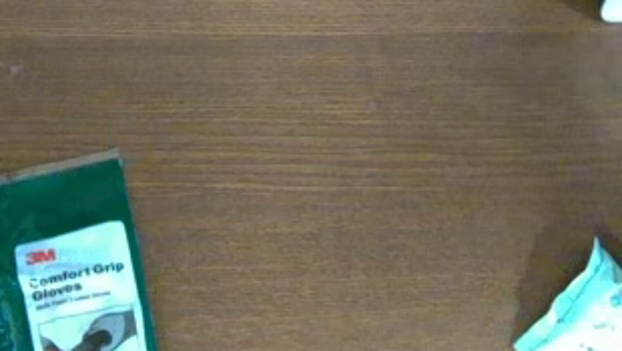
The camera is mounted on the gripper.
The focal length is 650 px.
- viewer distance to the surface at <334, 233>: 15.1 inches.
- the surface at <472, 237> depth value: 15.4 inches.
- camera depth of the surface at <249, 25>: 16.6 inches.
